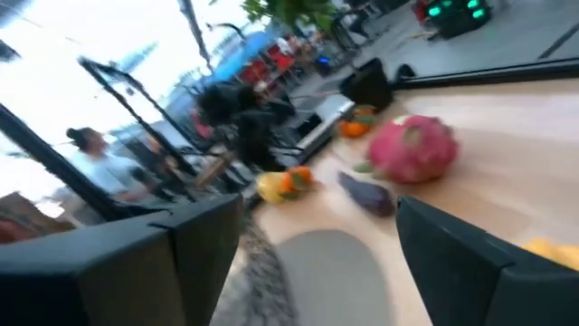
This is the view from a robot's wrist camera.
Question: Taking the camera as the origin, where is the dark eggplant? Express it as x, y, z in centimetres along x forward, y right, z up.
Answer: [41.4, 11.7, -4.3]

